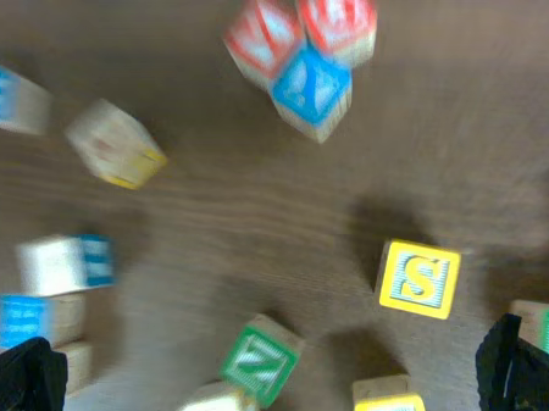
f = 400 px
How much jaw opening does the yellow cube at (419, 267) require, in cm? ~3.2 centimeters
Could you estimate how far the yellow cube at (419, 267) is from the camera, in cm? ~17.9 centimeters
